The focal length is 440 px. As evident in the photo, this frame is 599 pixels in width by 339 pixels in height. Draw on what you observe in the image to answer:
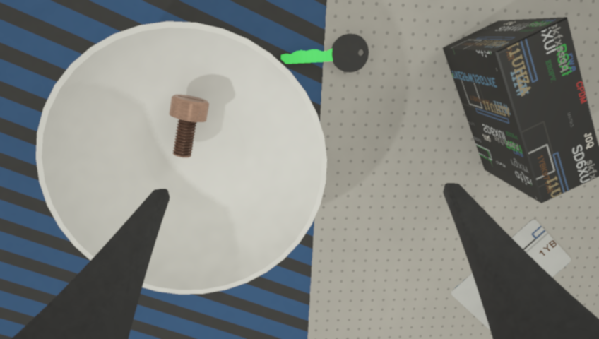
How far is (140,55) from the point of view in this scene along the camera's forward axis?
0.25 m

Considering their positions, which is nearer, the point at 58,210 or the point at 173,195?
the point at 58,210

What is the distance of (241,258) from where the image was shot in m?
0.29

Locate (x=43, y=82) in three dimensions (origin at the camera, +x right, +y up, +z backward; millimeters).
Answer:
(-159, 54, -274)

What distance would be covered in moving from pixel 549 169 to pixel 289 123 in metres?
0.15

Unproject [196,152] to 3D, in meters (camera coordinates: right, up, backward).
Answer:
(-0.068, 0.011, -0.293)

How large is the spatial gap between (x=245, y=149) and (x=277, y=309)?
130mm

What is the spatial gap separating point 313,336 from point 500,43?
9.75 inches

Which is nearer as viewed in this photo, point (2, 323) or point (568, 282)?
point (2, 323)

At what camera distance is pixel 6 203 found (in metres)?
0.29

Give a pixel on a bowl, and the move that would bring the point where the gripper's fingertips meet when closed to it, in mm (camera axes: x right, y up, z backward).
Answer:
(227, 172), offset (-51, 5, -144)

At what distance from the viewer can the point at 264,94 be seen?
273mm

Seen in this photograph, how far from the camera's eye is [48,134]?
9.58 inches

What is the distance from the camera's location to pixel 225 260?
11.45 inches

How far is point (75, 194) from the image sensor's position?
266 millimetres

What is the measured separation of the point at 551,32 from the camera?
22.8 centimetres

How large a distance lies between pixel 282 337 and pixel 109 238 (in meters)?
0.15

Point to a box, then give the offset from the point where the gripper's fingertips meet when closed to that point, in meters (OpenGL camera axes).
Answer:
(527, 104), offset (0.120, 0.042, -0.083)

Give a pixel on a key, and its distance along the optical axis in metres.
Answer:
(337, 54), 0.283 metres

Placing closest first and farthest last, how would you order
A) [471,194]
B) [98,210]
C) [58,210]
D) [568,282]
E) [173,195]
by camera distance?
[58,210] → [98,210] → [173,195] → [471,194] → [568,282]

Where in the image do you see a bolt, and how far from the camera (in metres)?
(188,118), 0.262 metres
